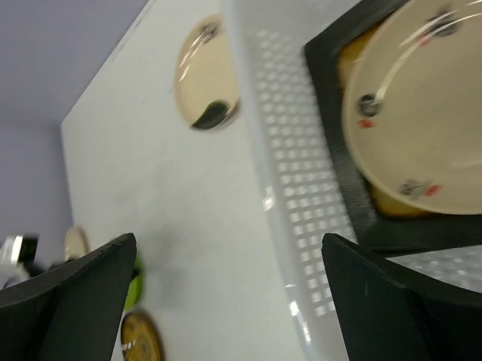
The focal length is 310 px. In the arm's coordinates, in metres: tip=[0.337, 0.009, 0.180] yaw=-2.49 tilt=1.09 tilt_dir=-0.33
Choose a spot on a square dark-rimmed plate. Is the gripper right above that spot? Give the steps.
Square dark-rimmed plate: pixel (389, 234)
Where the gripper would land: (363, 218)
Offset right in the picture ≈ 0.020 m
Offset up in the picture ≈ -0.012 m
Picture right, in the arm's axes = (cos(yaw), sin(yaw)) = (cos(-2.49), sin(-2.49)) = (-0.795, -0.606)
Picture up, in the arm's axes = (-sin(yaw), cos(yaw)) = (0.606, -0.795)
Move = offset right × picture right + offset up × picture up = 0.020 × (-0.795, -0.606) + (-0.012) × (0.606, -0.795) = (-0.023, -0.003) m
Goal = tip + move = (0.337, 0.009) + (-0.023, -0.003) = (0.314, 0.006) m
Distance to move = √((-0.023)² + (-0.003)²) = 0.023 m
Lined up (within 0.02 m)? 0.023 ≥ 0.02, so no
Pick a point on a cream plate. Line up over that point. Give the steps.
Cream plate: pixel (412, 107)
Where the gripper would land: (363, 218)
Offset right in the picture ≈ 0.037 m
Offset up in the picture ≈ 0.083 m
Picture right, in the arm's axes = (cos(yaw), sin(yaw)) = (cos(-2.49), sin(-2.49)) = (-0.795, -0.606)
Picture up, in the arm's axes = (-sin(yaw), cos(yaw)) = (0.606, -0.795)
Move = offset right × picture right + offset up × picture up = 0.037 × (-0.795, -0.606) + 0.083 × (0.606, -0.795) = (0.021, -0.088) m
Goal = tip + move = (0.337, 0.009) + (0.021, -0.088) = (0.358, -0.079) m
Distance to move = √(0.021² + (-0.088)²) = 0.090 m
Lined up already (within 0.02 m)? 0.090 ≥ 0.02, so no
